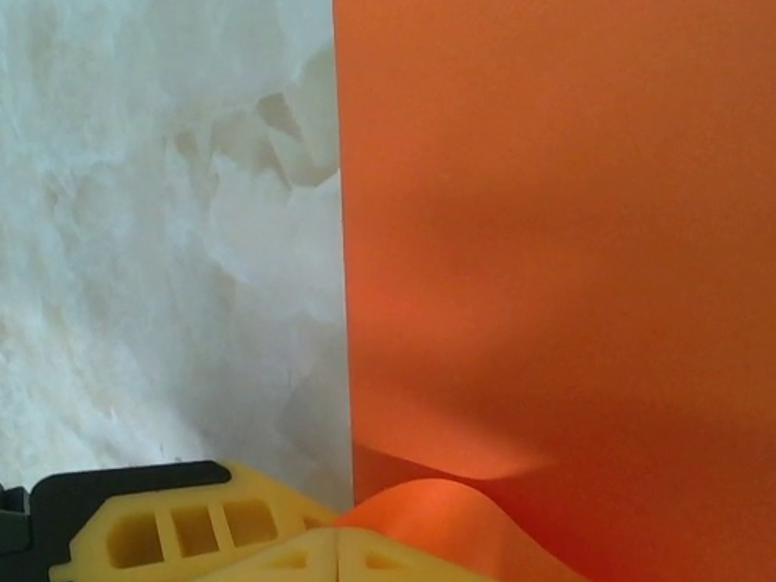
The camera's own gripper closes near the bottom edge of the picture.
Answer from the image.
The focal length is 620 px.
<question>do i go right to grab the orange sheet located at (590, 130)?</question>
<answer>yes</answer>
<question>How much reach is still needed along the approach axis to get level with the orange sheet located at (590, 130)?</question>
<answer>2.4 centimeters along the approach axis.</answer>
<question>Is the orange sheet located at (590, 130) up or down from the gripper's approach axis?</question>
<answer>Shift up.</answer>
